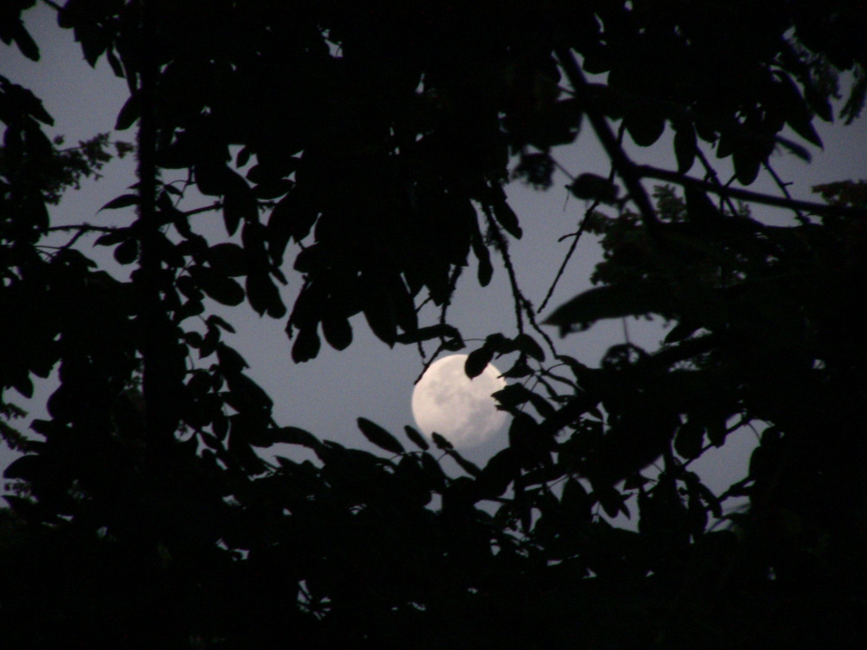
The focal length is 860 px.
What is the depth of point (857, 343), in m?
1.059
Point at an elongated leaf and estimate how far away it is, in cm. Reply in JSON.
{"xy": [609, 305], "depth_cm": 80.3}
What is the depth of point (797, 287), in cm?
97.8
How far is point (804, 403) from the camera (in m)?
1.000
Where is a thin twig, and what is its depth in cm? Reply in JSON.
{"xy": [608, 140], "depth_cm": 87.4}
